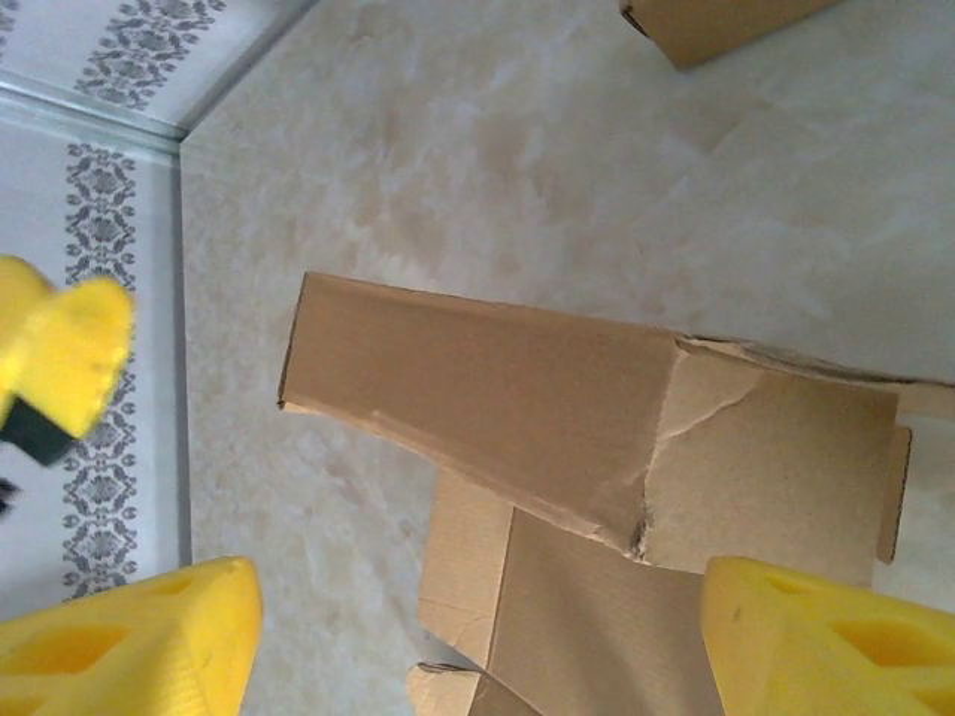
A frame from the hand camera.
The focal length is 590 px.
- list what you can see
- Brown cardboard pieces, yellow gripper fingers, a blurry yellow and black object, a marbled floor and patterned walls.
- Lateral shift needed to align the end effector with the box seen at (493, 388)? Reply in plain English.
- Close to 0.4 centimetres right.
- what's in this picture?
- A wrist camera view of opened-out brown cardboard on a marbled floor, with yellow gripper fingers at the bottom and patterned white walls at the left.
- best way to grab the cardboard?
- Pinch a free edge gently.
